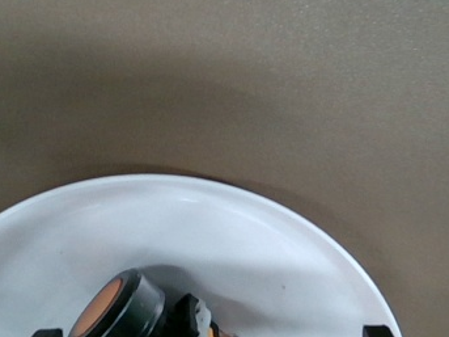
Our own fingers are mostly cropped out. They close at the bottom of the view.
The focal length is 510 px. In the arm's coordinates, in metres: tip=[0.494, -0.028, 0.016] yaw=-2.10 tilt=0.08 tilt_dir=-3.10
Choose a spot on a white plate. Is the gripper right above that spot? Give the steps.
White plate: at (276, 281)
Going straight down, the gripper lands at: (213, 309)
Offset right in the picture ≈ 0.024 m
Offset up in the picture ≈ 0.007 m
Picture right, in the arm's axes = (cos(yaw), sin(yaw)) = (cos(-2.10), sin(-2.10)) = (-0.505, -0.863)
Picture up, in the arm's axes = (-sin(yaw), cos(yaw)) = (0.863, -0.505)
Move = offset right × picture right + offset up × picture up = 0.024 × (-0.505, -0.863) + 0.007 × (0.863, -0.505) = (-0.006, -0.024) m
New position = tip + move = (0.494, -0.028) + (-0.006, -0.024) = (0.488, -0.052) m
Length of the move = √((-0.006)² + (-0.024)²) = 0.025 m
Lined up (within 0.02 m)? 0.025 ≥ 0.02, so no
